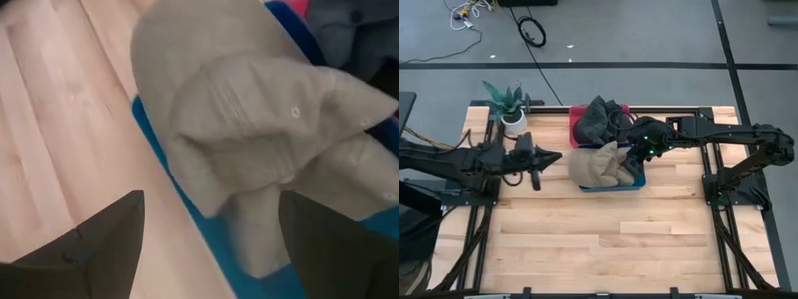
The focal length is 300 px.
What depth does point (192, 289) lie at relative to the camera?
0.319 m

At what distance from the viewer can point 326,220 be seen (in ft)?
0.267

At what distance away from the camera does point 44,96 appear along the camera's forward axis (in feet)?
1.407

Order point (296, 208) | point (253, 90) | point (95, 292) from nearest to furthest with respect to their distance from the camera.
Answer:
point (95, 292), point (296, 208), point (253, 90)

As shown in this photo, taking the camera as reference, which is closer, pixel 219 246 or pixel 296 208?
pixel 296 208

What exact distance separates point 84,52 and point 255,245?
1.163 ft

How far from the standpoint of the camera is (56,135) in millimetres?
408

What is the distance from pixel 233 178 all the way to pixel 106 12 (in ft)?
1.080

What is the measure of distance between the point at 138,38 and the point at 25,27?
12.37 inches

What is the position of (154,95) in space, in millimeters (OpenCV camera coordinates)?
(-42, -51, 278)

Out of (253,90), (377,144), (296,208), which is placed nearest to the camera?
(296,208)

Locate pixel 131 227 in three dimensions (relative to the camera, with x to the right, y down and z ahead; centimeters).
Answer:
(-1.9, 2.2, 8.3)

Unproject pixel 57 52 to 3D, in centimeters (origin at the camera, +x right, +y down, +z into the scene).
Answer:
(-21.4, -14.6, 44.0)

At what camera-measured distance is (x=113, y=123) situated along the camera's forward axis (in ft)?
1.275

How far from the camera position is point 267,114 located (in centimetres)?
21.4

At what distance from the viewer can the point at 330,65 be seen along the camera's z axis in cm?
22.8

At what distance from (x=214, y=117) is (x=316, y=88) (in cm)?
7.4

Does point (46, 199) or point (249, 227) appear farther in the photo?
point (46, 199)

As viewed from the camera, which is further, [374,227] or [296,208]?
[374,227]

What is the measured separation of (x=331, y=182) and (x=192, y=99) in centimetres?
15.3

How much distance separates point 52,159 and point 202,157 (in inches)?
10.19

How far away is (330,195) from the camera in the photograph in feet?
0.958

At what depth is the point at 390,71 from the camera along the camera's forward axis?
0.229 meters
